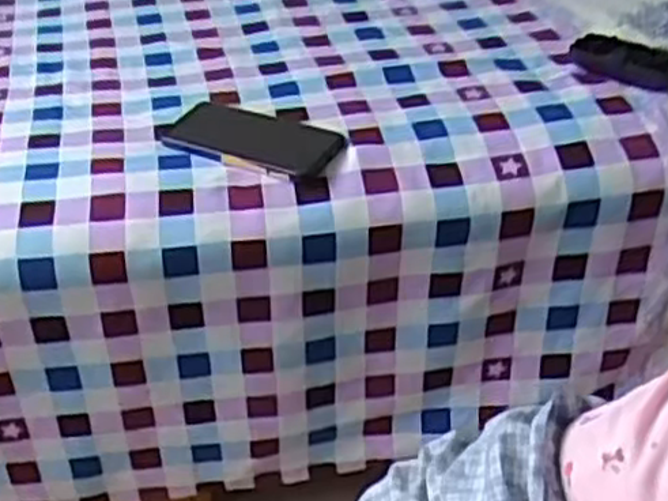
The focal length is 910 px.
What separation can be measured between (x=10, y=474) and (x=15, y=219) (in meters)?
0.270

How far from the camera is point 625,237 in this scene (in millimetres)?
854

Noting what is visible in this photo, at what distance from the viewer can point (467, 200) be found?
80.6cm

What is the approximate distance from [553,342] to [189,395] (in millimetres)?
358

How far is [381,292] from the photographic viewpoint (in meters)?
0.837

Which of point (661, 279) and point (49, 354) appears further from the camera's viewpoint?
point (661, 279)

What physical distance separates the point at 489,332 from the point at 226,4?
52.5 centimetres

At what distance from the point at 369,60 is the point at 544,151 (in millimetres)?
240

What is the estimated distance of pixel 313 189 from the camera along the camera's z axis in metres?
0.798

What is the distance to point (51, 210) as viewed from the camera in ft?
2.499

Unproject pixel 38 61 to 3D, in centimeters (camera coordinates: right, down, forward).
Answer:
(-33.1, -21.1, 100.3)

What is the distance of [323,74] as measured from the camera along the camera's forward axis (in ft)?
3.125

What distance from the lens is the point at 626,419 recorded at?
0.355 meters

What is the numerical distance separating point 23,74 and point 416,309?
1.618 ft

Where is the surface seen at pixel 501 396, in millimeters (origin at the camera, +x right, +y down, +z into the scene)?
(169, 149, 938)

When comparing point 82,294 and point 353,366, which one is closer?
point 82,294

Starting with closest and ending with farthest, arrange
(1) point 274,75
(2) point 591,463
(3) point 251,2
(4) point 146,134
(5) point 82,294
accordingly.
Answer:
(2) point 591,463 < (5) point 82,294 < (4) point 146,134 < (1) point 274,75 < (3) point 251,2

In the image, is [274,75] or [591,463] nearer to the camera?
[591,463]

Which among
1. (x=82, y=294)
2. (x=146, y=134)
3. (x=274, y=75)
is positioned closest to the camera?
(x=82, y=294)

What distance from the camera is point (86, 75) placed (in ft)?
3.192

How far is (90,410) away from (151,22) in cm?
48.3

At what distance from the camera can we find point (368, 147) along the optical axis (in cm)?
82.8

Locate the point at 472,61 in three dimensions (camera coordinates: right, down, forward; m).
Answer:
(0.143, -0.195, 0.967)
